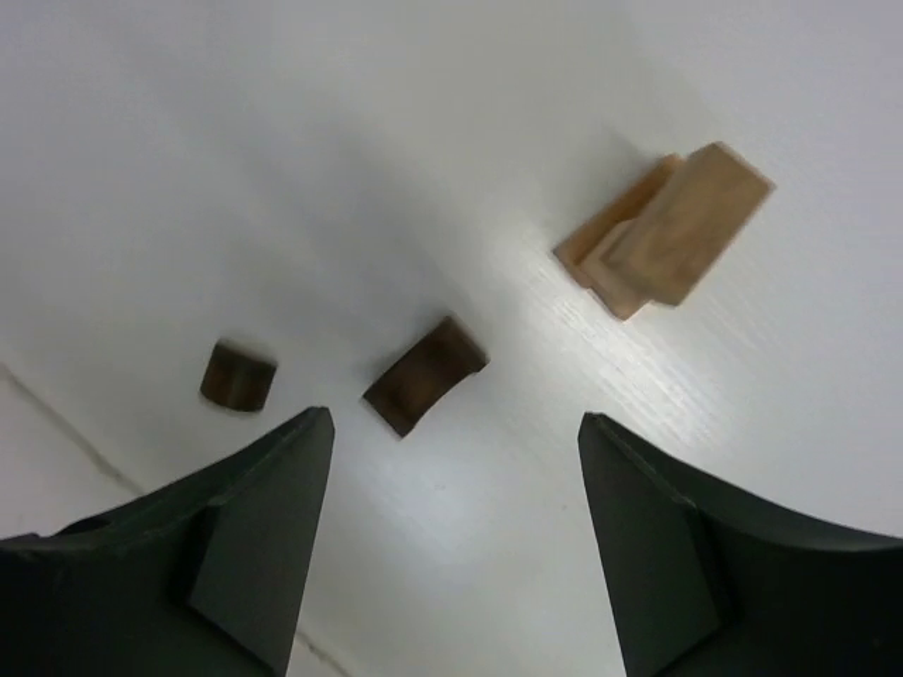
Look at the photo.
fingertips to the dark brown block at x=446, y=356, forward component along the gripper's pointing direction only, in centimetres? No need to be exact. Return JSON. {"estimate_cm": 9}
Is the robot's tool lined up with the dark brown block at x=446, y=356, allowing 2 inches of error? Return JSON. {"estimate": false}
